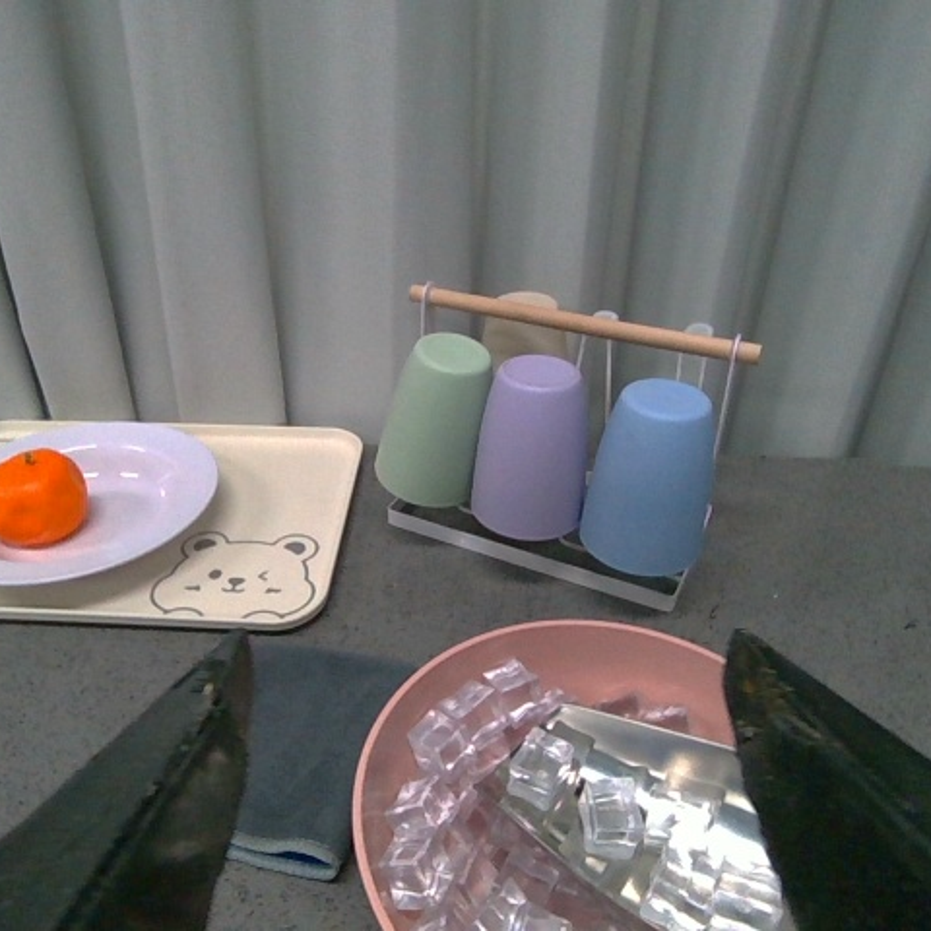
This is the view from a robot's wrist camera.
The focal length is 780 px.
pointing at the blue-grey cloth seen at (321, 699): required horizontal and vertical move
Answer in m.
left 0.061 meters / down 0.267 meters
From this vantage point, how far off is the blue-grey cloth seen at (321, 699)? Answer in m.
0.448 meters
